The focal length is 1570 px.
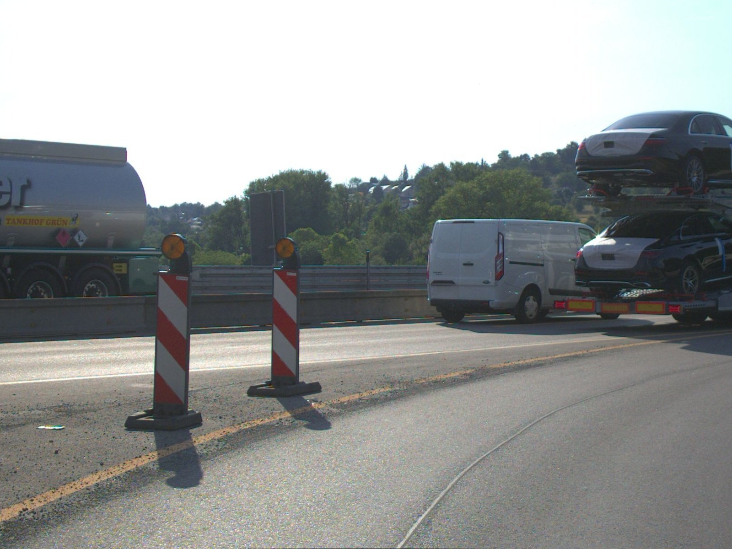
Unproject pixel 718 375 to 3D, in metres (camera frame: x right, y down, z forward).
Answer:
(4.01, 1.15, 17.89)

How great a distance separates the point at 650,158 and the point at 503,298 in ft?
13.8

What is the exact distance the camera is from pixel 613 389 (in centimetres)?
1606

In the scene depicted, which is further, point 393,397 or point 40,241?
point 40,241

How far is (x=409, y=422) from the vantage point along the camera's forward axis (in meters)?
13.0

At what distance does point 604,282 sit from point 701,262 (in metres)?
1.70

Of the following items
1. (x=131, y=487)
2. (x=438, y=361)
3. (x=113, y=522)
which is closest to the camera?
(x=113, y=522)

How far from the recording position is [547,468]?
1049cm

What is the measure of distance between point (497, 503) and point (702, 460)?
2.42 meters

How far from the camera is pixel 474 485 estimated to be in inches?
386

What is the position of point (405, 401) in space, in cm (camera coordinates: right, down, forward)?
(37, 118, 1470)

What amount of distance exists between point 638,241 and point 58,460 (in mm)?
17657

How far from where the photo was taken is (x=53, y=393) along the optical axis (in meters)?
15.1

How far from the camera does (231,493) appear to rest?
9.32 metres

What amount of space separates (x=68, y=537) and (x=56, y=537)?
0.08 meters

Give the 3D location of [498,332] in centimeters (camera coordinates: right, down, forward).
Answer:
(226, 98, 2670)

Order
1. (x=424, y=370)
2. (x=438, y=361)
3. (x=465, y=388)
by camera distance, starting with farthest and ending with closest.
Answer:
(x=438, y=361) > (x=424, y=370) > (x=465, y=388)

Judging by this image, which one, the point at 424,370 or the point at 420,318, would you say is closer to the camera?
the point at 424,370

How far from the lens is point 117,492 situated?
9214 mm

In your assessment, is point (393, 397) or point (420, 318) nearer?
point (393, 397)

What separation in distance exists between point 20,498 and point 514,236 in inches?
808

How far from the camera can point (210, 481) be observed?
9.67 m

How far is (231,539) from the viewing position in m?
7.95
